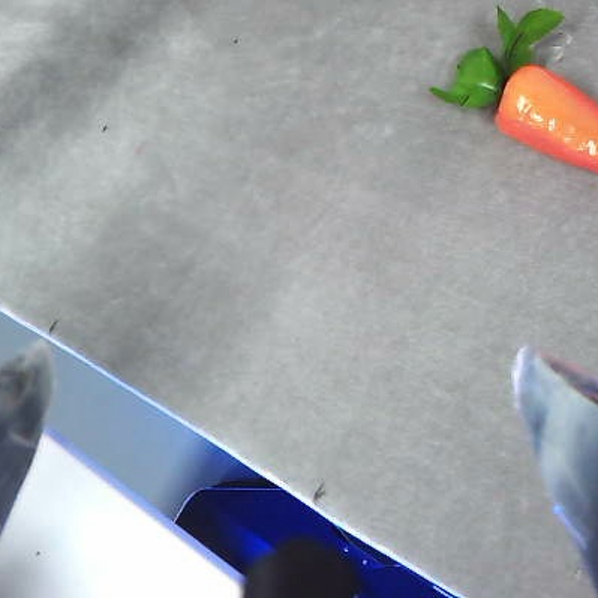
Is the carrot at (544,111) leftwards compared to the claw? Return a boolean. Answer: False
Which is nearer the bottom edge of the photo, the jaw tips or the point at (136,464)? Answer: The point at (136,464)
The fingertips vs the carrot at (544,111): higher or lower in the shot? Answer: Lower
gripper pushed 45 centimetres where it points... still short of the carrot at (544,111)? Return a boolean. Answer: False
